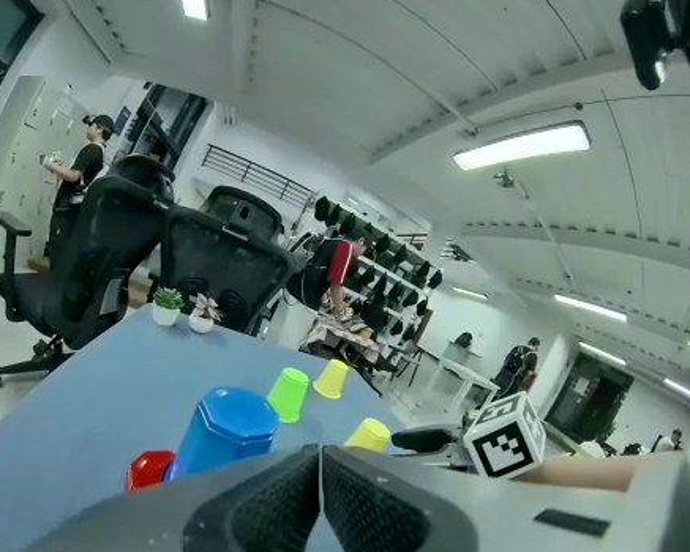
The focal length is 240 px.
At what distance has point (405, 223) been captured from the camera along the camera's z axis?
7039 millimetres

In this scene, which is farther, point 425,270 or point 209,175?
point 209,175

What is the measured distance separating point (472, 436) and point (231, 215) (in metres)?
0.869

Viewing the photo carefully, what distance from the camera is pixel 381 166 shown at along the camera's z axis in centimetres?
331.1

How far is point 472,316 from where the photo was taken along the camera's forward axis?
17.293 feet

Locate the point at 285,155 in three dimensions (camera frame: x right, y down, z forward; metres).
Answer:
(-1.583, -3.445, 6.480)

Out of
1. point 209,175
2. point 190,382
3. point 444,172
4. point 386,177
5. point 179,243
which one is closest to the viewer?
point 190,382

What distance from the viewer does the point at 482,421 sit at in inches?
8.63

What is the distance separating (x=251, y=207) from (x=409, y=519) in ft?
2.950

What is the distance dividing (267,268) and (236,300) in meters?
0.197

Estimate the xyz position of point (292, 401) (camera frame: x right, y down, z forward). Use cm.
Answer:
(-8.6, 21.1, 35.9)

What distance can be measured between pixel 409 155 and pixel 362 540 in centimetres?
341.5

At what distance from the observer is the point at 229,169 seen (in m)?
6.357

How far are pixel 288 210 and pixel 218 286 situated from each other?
6.312 metres

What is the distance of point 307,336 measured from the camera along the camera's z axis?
78.20 inches

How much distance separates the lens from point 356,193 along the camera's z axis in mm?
6863

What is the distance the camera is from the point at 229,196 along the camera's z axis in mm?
819

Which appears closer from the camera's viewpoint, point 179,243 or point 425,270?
point 179,243

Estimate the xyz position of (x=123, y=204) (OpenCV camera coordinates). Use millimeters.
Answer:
(-714, -283, 612)

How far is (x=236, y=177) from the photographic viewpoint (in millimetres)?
6436

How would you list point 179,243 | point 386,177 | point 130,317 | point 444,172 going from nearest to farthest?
point 130,317 → point 179,243 → point 444,172 → point 386,177

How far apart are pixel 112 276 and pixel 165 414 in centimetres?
83.6

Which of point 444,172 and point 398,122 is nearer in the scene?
point 398,122
